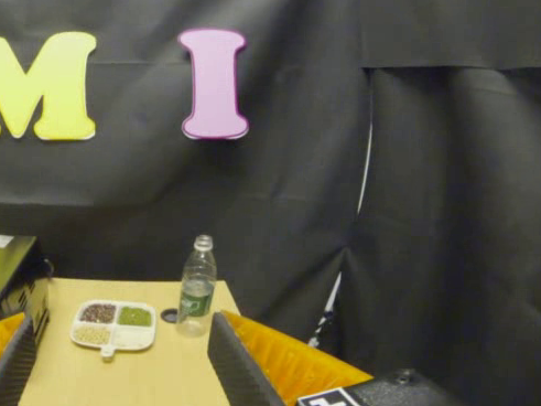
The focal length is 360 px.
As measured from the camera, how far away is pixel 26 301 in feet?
1.455

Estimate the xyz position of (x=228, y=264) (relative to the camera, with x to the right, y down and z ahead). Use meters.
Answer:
(-0.107, 0.187, 0.953)

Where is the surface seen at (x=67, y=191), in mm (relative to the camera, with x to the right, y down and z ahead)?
(-478, -29, 743)

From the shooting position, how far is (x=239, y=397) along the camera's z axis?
110mm

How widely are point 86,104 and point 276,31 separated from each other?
0.531 m

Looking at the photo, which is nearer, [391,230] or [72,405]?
[72,405]

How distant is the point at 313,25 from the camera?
87.2 centimetres

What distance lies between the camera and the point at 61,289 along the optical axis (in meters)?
0.666

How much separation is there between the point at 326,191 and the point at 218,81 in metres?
0.442

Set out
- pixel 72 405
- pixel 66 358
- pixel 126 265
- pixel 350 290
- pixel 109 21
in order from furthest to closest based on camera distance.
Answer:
pixel 350 290 → pixel 126 265 → pixel 109 21 → pixel 66 358 → pixel 72 405

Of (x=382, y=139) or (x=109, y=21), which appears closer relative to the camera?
(x=109, y=21)

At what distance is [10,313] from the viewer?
0.370 m

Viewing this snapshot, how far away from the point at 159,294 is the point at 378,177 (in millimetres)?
668

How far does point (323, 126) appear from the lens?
0.949 m

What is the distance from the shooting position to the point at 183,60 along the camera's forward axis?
772 mm

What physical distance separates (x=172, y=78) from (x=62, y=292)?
2.037ft

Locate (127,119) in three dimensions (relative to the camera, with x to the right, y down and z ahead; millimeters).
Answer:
(-326, -223, 757)

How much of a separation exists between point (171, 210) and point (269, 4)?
25.92 inches

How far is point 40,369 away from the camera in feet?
1.409

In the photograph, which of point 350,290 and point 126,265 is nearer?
point 126,265

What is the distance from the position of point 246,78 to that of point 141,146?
32.2 centimetres

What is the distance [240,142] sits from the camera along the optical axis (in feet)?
2.870

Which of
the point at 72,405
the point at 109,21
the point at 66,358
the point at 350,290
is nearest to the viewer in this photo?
the point at 72,405
